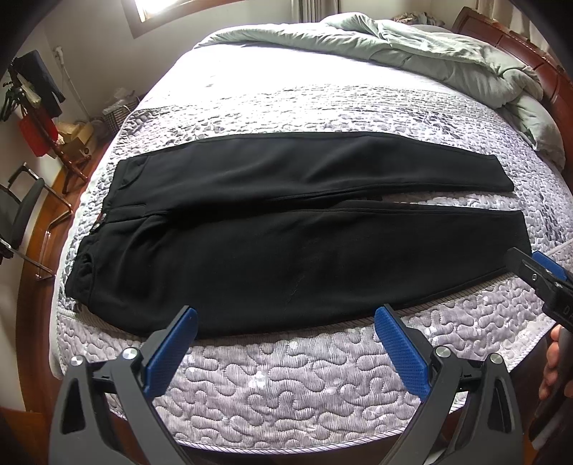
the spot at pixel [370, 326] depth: 0.240 m.
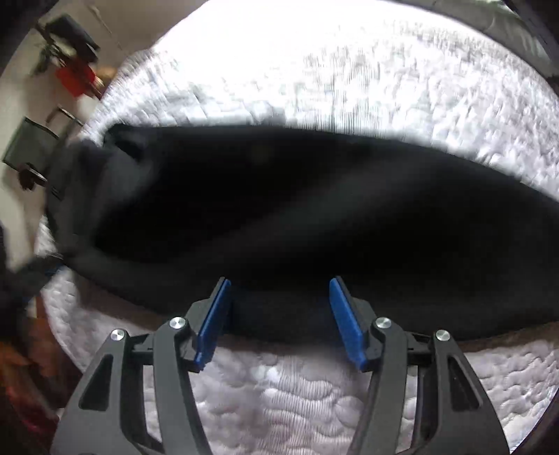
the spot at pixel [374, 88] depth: 0.173 m.
